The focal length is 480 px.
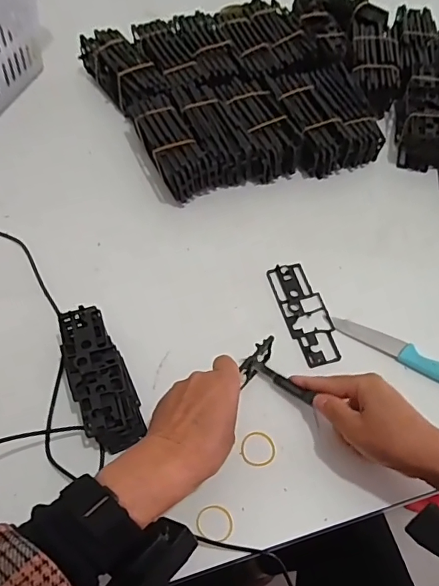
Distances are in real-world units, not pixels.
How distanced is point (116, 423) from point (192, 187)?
11.34 inches

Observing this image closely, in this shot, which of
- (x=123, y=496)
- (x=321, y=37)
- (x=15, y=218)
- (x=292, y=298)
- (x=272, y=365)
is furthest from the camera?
(x=321, y=37)

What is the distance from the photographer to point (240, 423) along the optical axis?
422mm

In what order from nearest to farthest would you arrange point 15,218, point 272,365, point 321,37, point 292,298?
1. point 272,365
2. point 292,298
3. point 15,218
4. point 321,37

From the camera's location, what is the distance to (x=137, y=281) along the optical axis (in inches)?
20.59

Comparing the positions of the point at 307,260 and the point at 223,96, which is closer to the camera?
the point at 307,260

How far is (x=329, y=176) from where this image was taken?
2.046 ft

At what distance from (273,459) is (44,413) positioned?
0.21 metres

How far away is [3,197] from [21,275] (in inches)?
4.68

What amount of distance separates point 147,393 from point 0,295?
0.19m

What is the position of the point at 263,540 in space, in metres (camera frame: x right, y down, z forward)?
(0.037, 0.205, 0.361)

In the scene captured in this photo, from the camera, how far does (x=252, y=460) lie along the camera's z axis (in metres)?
0.40

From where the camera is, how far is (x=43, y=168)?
631mm

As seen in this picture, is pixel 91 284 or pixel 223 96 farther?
pixel 223 96

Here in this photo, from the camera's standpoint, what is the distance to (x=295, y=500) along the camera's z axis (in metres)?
0.38

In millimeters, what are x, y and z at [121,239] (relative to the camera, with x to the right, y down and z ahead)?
(-102, -48, 558)

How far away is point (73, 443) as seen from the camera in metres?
0.42

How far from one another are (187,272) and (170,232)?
5.6cm

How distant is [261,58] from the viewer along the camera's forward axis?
677 mm

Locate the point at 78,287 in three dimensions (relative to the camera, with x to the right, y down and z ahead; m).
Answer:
(-0.140, 0.002, 0.516)

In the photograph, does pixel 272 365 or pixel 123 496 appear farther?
pixel 272 365

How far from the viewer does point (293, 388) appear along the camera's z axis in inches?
17.16

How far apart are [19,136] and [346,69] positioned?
0.40 metres
